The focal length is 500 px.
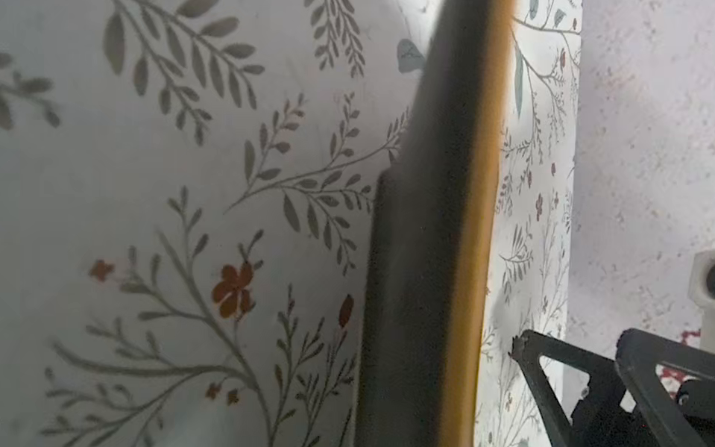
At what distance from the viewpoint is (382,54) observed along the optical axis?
171 millimetres

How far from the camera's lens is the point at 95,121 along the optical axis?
3.88 inches

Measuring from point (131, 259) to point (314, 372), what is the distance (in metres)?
0.068

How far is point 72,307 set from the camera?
97 millimetres

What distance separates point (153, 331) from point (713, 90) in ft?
1.525

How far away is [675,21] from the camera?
1.328 feet

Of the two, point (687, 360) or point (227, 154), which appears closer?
point (227, 154)

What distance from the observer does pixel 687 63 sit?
0.405m

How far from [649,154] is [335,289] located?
395 millimetres

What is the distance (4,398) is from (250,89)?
0.076 meters

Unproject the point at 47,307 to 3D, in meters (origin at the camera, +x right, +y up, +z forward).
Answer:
(-0.054, -0.014, 0.094)

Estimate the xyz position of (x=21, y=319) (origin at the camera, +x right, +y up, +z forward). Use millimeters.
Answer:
(-56, -15, 91)

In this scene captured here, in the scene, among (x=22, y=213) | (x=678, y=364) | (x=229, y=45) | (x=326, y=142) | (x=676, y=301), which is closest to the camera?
(x=22, y=213)

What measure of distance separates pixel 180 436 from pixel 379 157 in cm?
9.9

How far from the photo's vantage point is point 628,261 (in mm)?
457

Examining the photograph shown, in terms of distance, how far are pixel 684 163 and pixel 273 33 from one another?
0.422 meters

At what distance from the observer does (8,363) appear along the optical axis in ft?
0.295

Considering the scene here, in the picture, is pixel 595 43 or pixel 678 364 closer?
pixel 678 364

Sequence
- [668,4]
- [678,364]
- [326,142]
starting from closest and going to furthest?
[326,142], [678,364], [668,4]

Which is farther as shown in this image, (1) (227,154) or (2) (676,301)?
(2) (676,301)

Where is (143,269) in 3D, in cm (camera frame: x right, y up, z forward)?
(-4.3, -0.9, 10.8)

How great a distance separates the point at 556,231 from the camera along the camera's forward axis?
38.0cm

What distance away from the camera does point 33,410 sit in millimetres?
94
